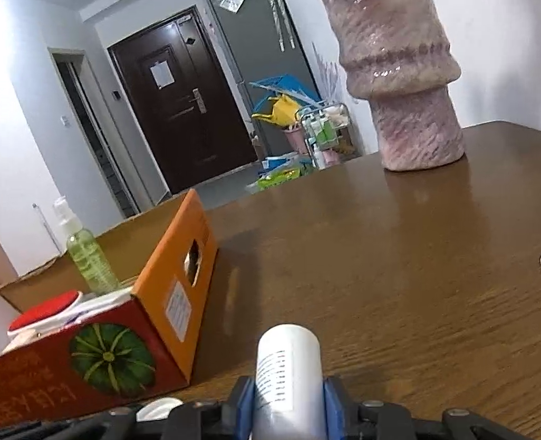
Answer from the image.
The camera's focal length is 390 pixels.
Taking 400 centimetres as the threshold, is point (34,39) beyond it from the camera? (yes/no)
Answer:
no
Find out if point (257,411) is farther than 20 centimetres from the camera
(yes/no)
Answer:
no
Work out how far the white bottle seen at (288,377) is from the camera's viewpoint. I need it in centimetres.
Answer:
13 centimetres
